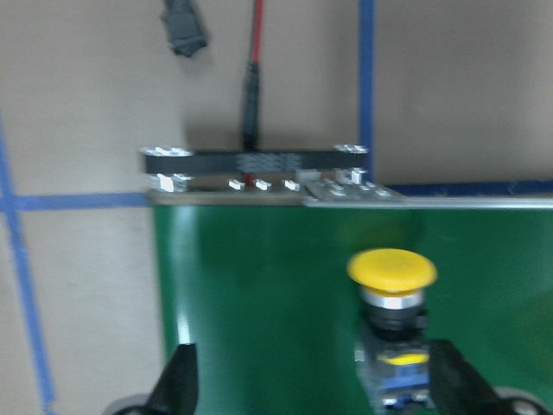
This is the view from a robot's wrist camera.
### Advance the TCP 10 cm along its approach direction: would it remain short of the yellow button at (394, 271)?
No

### Alignment to the yellow button at (394, 271), two components please: lateral and vertical. Use cm.
Right: 4.6 cm and up: 2.0 cm

